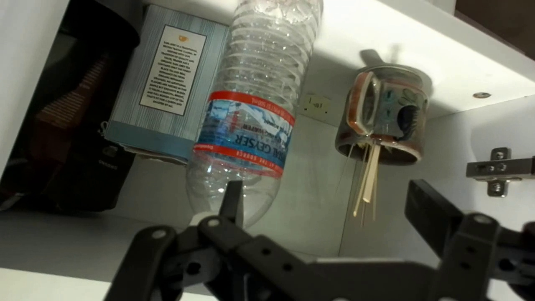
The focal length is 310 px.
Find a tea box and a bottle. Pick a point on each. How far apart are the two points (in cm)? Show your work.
Tea box: pixel (171, 75), depth ~ 27.3 cm
Bottle: pixel (263, 62), depth ~ 19.9 cm
Gap in the image plane ~ 8.4 cm
Depth gap = 27.3 - 19.9 = 7.4 cm
Straight-line distance = sqrt(gap in the image plane**2 + depth gap**2) = sqrt(8.4**2 + 7.4**2) = 11.2 cm
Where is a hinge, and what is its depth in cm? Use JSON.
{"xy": [499, 171], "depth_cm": 27.9}
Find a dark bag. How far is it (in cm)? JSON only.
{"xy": [83, 137], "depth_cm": 33.2}
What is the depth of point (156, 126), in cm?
26.7
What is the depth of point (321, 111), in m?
0.444
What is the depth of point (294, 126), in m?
0.473
